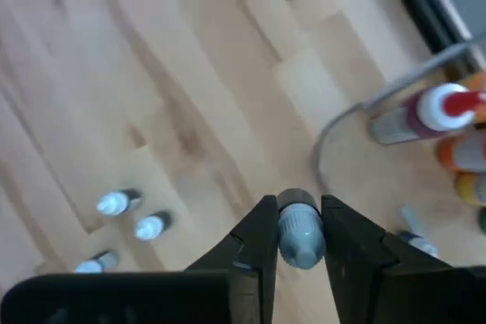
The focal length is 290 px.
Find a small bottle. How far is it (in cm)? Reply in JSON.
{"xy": [435, 112], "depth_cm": 17.5}
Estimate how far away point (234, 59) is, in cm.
27.2
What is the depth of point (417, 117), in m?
0.19
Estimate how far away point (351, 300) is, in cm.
7.8
